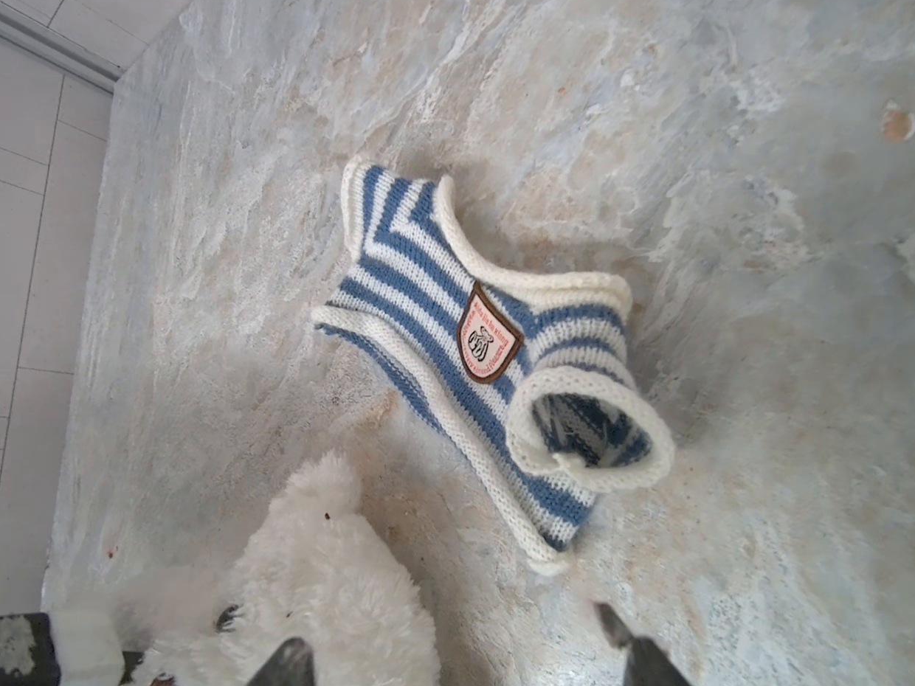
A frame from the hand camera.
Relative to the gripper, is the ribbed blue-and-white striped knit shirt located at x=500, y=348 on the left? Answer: no
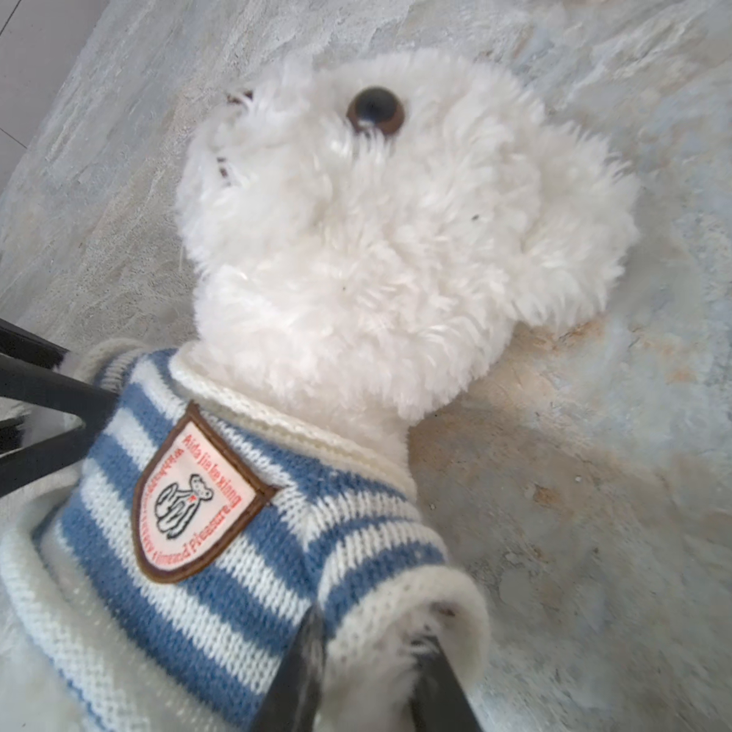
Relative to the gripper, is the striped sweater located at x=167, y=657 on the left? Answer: yes
